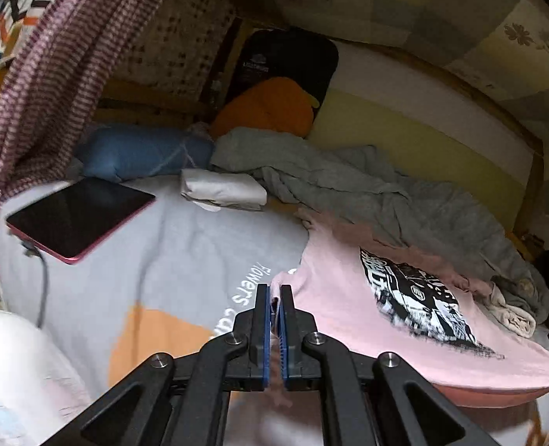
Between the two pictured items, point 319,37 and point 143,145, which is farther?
point 319,37

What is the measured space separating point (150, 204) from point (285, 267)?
10.06 inches

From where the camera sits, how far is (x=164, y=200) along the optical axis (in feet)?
1.377

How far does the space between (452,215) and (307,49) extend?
1058mm

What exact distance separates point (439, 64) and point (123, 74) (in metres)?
1.392

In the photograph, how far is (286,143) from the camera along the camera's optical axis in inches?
32.95

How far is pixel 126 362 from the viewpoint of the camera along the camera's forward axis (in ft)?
0.438

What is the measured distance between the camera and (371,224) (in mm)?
698

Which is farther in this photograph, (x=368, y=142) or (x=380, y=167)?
(x=368, y=142)

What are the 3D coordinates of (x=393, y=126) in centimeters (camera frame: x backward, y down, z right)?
(-105.5, -49.7, 61.2)

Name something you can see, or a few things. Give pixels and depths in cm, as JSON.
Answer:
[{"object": "rumpled grey blanket", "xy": [368, 191], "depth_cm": 77.6}, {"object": "pink T-shirt", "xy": [341, 312], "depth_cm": 27.4}, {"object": "tablet", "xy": [76, 218], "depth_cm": 25.5}]

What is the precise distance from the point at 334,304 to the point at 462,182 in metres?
1.249

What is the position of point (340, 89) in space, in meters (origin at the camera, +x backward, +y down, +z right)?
(-1.085, -0.699, 0.349)

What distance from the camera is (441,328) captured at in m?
0.293

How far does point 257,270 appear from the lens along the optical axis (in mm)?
315

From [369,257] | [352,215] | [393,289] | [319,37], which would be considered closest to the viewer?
[393,289]

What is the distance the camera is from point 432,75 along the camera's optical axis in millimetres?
897

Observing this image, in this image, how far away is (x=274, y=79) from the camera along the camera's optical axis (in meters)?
1.035
